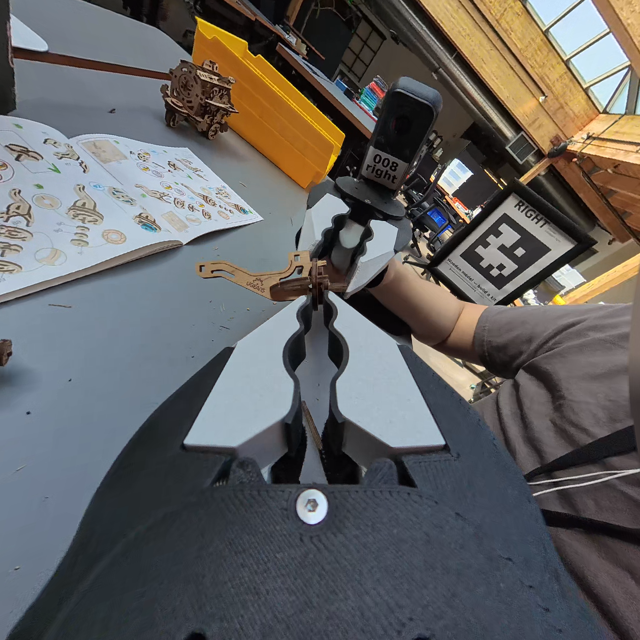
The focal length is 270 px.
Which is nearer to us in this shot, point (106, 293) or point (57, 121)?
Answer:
Should be point (106, 293).
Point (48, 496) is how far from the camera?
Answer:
About 12.1 cm.
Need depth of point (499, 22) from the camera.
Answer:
I'd say 475.5 cm.
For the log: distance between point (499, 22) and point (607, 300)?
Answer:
About 515.9 cm apart.
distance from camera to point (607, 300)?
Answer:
393.0 cm from the camera.
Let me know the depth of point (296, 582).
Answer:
The depth is 4.2 cm.
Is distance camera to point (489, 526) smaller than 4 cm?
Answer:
No
